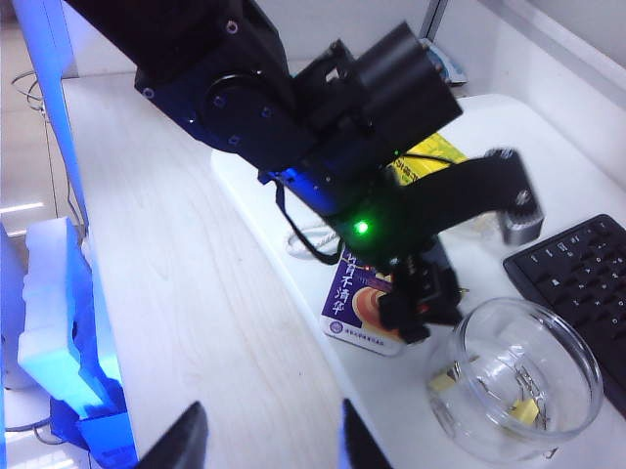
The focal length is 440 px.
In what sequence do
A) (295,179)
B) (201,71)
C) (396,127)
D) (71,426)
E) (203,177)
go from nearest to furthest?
(201,71) < (396,127) < (295,179) < (203,177) < (71,426)

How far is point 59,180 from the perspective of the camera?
1523mm

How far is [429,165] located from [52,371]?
59.1 centimetres

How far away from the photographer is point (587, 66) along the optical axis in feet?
1.858

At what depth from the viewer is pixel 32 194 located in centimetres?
146.6

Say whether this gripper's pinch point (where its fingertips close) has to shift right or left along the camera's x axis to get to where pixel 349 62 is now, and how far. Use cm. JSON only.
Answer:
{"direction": "right", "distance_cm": 2.5}

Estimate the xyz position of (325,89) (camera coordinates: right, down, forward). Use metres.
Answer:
(0.003, -0.074, 0.229)

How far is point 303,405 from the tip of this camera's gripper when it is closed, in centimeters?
30.2

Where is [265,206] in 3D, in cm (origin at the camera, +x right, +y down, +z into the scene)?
(-5.2, -2.6, 43.8)

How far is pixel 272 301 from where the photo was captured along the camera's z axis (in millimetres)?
436

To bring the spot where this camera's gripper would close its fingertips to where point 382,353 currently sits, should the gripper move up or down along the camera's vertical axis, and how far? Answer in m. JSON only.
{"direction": "down", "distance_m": 0.058}

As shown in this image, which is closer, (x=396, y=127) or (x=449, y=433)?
(x=396, y=127)

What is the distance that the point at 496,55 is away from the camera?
0.690 meters

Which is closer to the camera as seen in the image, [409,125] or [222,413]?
[409,125]

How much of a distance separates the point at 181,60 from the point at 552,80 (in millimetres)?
582

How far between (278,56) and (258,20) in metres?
0.019

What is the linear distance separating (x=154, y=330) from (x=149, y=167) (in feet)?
0.694

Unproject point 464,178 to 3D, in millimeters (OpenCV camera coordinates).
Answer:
(91, -34, 279)

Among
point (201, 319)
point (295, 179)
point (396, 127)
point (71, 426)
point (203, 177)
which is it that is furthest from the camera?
point (71, 426)

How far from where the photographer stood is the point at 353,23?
731 millimetres

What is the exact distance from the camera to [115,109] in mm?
576

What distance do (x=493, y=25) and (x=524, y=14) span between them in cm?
5.8

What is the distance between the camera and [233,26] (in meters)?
0.189

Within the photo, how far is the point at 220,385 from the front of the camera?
0.376 metres

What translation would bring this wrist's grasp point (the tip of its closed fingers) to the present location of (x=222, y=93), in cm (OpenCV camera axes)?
(-3.5, -10.1, 10.6)

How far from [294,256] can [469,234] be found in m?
0.187
